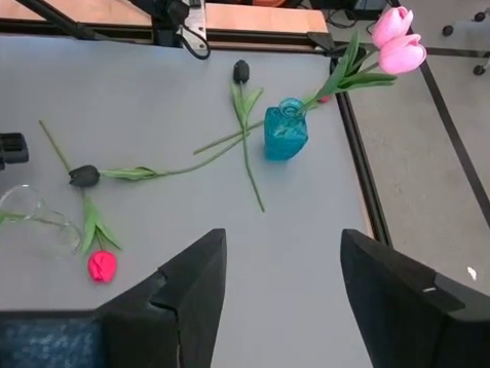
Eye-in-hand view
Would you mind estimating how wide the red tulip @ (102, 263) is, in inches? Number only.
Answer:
1.5
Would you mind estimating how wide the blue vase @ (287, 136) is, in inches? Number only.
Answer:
2.8
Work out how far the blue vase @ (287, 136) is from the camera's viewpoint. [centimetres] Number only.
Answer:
54.5
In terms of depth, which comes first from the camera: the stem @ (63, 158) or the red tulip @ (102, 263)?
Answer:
red tulip
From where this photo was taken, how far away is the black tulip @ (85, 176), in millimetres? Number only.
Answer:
530
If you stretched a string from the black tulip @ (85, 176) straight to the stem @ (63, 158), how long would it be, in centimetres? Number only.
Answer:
7.3
